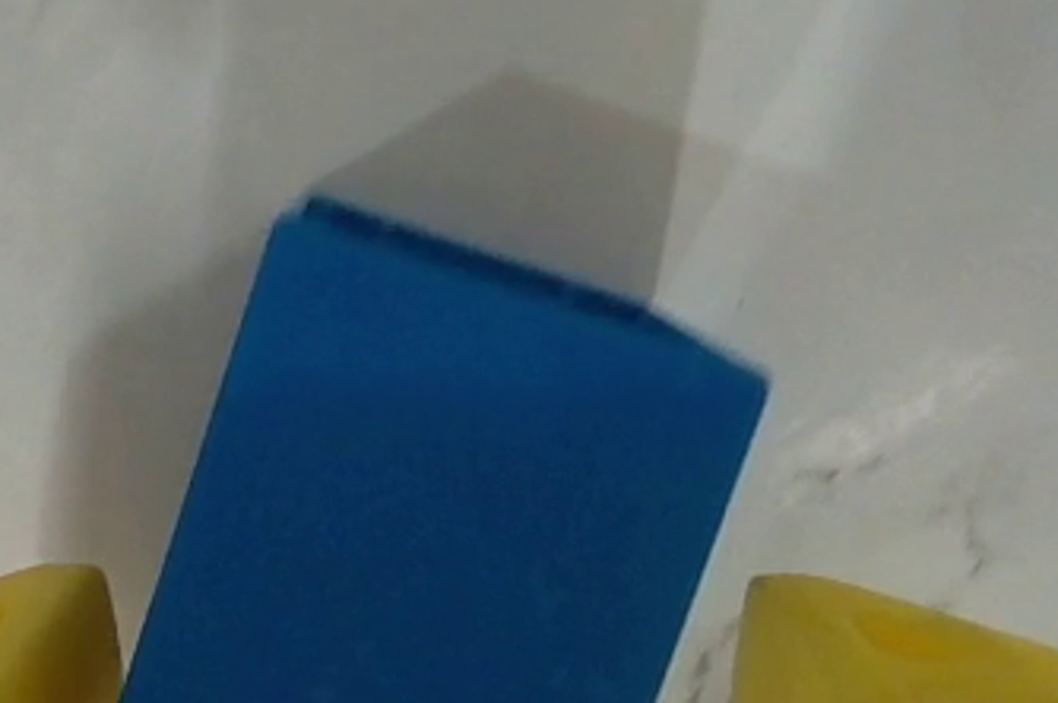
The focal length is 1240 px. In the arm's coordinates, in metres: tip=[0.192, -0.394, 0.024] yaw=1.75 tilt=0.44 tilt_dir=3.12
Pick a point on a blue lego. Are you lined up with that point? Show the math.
Blue lego: at (438, 539)
Where the gripper would land: (429, 634)
Offset right in the picture ~ -0.001 m
Offset up in the picture ~ 0.014 m
Picture right, in the arm's axes = (cos(yaw), sin(yaw)) = (cos(1.75), sin(1.75)) = (-0.178, 0.984)
Picture up, in the arm's axes = (-sin(yaw), cos(yaw)) = (-0.984, -0.178)
Move = offset right * picture right + offset up * picture up = -0.001 * (-0.178, 0.984) + 0.014 * (-0.984, -0.178) = (-0.014, -0.003) m
New position = tip + move = (0.192, -0.394) + (-0.014, -0.003) = (0.178, -0.397) m
Length of the move = sqrt((-0.014)**2 + (-0.003)**2) = 0.014 m
Lined up (within 0.02 m)? 0.014 < 0.02, so yes
